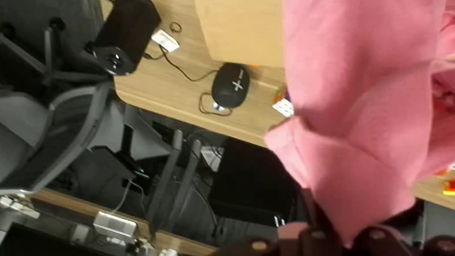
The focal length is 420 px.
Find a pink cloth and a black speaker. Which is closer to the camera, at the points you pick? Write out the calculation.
Pink cloth: pixel (397, 109), depth ~ 14.8 cm
Black speaker: pixel (133, 19), depth ~ 97.3 cm
Compare the depths: 14.8 < 97.3
Closer: pink cloth
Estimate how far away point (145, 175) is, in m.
2.90
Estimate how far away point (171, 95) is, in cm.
132.2
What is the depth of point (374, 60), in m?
0.15
